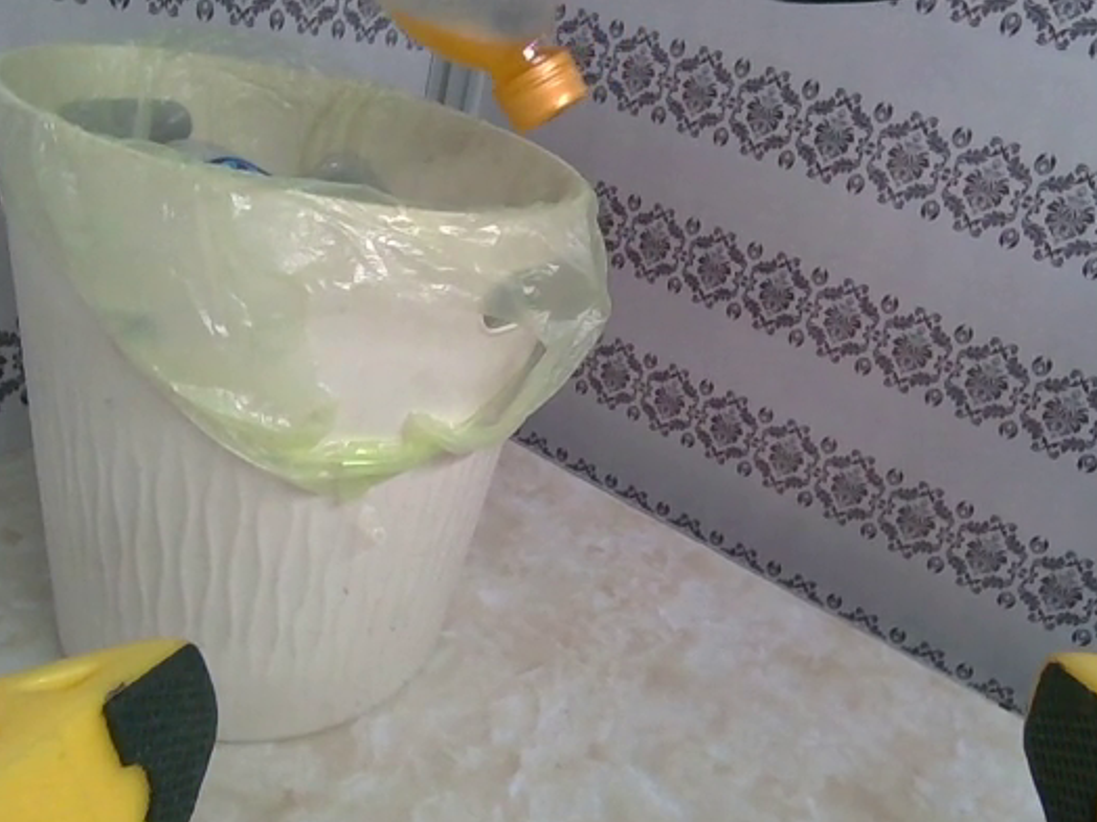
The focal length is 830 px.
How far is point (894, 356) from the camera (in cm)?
66.1
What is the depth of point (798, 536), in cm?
74.1
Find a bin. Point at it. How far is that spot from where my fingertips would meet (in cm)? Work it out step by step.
Where the fingertips would meet: pixel (618, 687), depth: about 9.4 cm
Bin: pixel (250, 569), depth: about 35.9 cm
Forward = object depth - fingertip depth = 35.9 - 9.4 = 26.5 cm
Right of the fingertips: about -15.9 cm
Down from the fingertips: about 4.6 cm
Distance = sqrt(forward^2 + right^2 + down^2) = sqrt(26.5^2 + (-15.9)^2 + 4.6^2) = 31.2 cm
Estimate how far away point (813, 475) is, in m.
0.720
